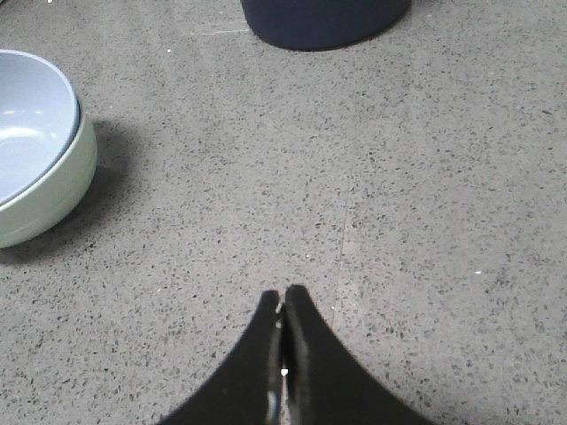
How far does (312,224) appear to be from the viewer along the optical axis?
0.882 feet

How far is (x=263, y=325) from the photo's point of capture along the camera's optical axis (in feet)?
0.301

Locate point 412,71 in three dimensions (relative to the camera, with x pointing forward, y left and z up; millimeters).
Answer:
(341, -102, 102)

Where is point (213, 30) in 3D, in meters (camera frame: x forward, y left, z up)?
(0.433, 0.067, 0.169)

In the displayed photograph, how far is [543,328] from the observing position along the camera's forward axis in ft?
0.681

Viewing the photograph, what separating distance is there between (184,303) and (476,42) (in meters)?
0.297

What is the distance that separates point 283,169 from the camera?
301 mm

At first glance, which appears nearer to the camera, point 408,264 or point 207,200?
point 408,264

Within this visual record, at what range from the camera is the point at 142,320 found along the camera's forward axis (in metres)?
0.249

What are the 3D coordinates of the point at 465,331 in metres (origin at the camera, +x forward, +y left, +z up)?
(0.213, -0.090, -0.063)

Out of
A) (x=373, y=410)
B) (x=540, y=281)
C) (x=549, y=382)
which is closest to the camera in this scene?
(x=373, y=410)

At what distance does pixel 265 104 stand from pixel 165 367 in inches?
8.24

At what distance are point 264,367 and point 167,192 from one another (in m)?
0.246

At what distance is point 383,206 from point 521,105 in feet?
0.411

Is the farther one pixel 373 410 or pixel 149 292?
pixel 149 292

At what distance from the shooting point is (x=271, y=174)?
0.301m

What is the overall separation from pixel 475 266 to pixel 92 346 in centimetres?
21.3

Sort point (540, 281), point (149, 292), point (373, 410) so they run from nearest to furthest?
point (373, 410) → point (540, 281) → point (149, 292)

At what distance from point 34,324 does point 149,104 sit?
0.645 feet

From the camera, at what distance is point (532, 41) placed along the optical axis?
1.108 feet

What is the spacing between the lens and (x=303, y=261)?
254 mm

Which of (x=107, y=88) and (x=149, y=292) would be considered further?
(x=107, y=88)

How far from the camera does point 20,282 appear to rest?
0.281 meters
